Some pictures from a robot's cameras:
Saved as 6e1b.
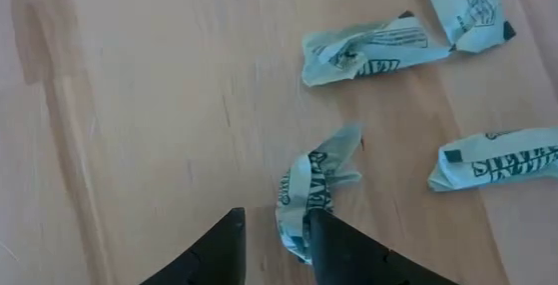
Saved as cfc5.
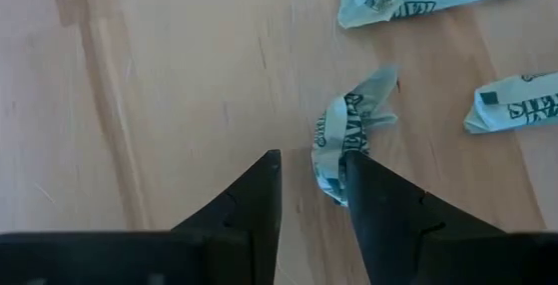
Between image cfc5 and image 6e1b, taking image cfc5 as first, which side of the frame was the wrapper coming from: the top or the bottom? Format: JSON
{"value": "the top"}
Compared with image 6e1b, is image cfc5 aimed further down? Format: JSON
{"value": "yes"}
